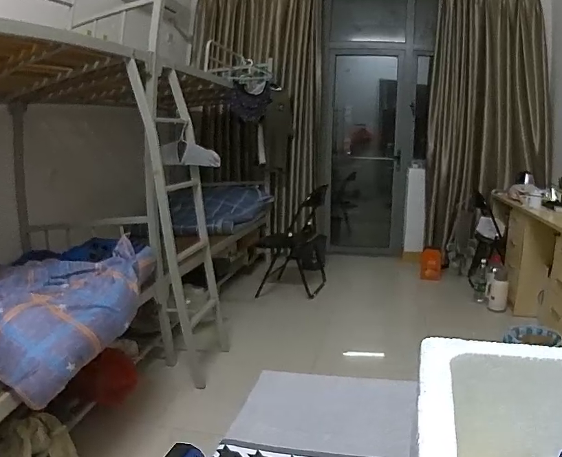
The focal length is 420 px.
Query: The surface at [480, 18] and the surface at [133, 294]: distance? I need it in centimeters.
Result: About 357.7 centimeters apart.
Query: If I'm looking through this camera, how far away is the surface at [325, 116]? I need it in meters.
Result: Roughly 3.843 meters from the viewpoint.
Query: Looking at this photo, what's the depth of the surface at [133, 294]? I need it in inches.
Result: Depth: 56.8 inches.
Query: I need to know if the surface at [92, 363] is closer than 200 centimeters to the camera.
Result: Yes
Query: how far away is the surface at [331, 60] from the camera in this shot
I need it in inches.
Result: The surface at [331, 60] sits about 149.5 inches away.
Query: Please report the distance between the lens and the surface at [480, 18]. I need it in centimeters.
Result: Roughly 322.3 centimeters.
